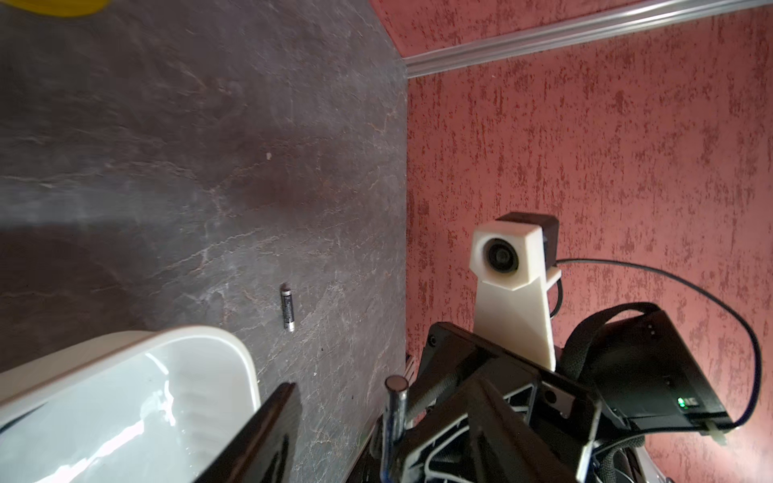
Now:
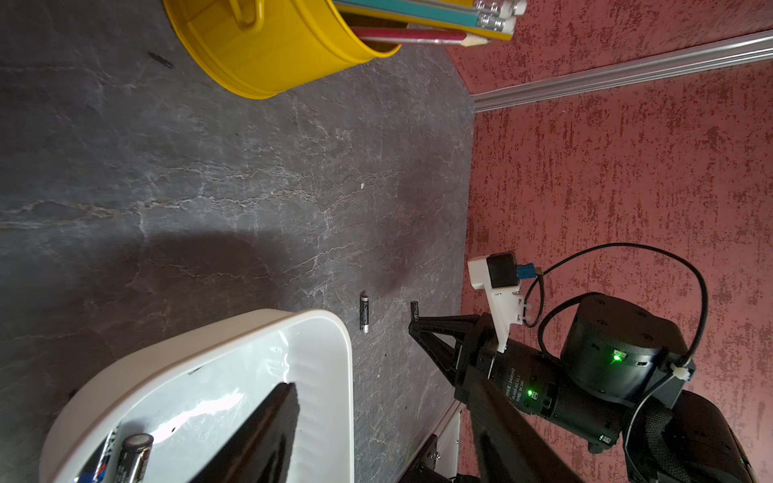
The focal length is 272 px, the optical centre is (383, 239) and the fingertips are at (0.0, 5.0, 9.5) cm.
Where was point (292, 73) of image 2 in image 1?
out of view
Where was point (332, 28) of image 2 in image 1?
out of view
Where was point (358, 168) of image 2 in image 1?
[260, 134]
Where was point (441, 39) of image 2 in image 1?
out of view
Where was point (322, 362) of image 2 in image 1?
[217, 386]
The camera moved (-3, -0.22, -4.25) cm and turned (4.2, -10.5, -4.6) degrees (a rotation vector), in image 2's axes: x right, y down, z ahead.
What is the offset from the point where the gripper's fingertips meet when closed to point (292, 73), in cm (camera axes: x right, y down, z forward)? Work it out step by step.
Same point in image 1: out of view, so can't triangulate
Depth by eye ≈ 16.5 cm
Right of the camera ≈ -5.5 cm
Down from the camera ≈ -9.4 cm
From the fingertips = (right, down, depth) − fingertips = (-5.5, -9.4, 16.5) − (0.0, 5.0, 9.5) = (-5.5, -14.4, 7.0) cm
Would closing now pinch that exact spot? no
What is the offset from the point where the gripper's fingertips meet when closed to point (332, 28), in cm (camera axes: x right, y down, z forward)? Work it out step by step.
Same point in image 1: out of view, so can't triangulate
Depth by eye ≈ 12.6 cm
Right of the camera ≈ -2.4 cm
Down from the camera ≈ -9.2 cm
From the fingertips = (right, down, depth) − fingertips = (-2.4, -9.2, 12.6) − (0.0, 5.0, 9.5) = (-2.4, -14.2, 3.1) cm
Would closing now pinch that exact spot? no
